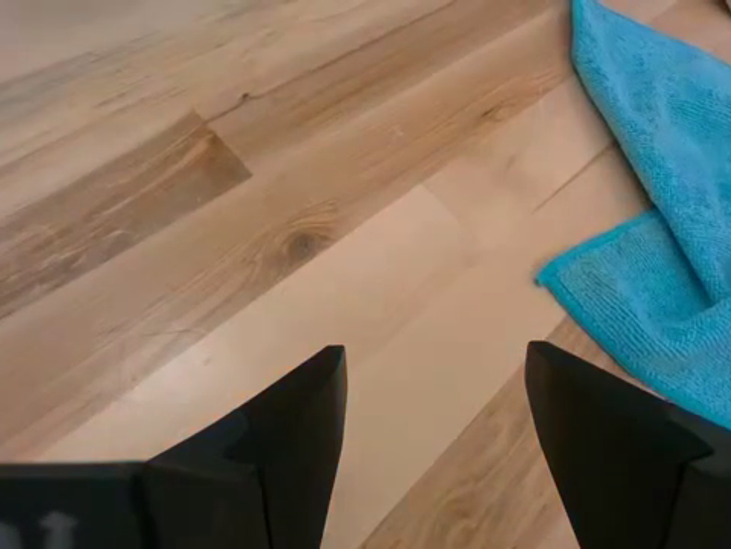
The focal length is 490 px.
Prompt: Estimate how far the point at (293, 80) lies from the spread blue towel located at (721, 275) in the physical scene. Reply in plain English.
Response: I'd say 22.1 centimetres.

Prompt: How far back is the point at (521, 331) relative to the point at (608, 475), as seen by the camera? Reply in plain English.
Response: The point at (521, 331) is farther by 13.3 centimetres.

Prompt: What's the z-distance of the spread blue towel located at (721, 275) from the camera? Reply in plain English.
Response: Roughly 22.3 centimetres from the viewpoint.

Prompt: The point at (628, 488) or the point at (658, 72), which one's closer? Reply in plain English.
Response: The point at (628, 488) is nearer.

Prompt: Depth reading at the point at (678, 151)? Reply in plain English.
Response: Maybe 25.5 centimetres.

Prompt: What's the as-the-crow-flies distance from the point at (678, 151) to the point at (658, 72)? Reply in plain English.
Response: Approximately 6.4 centimetres.

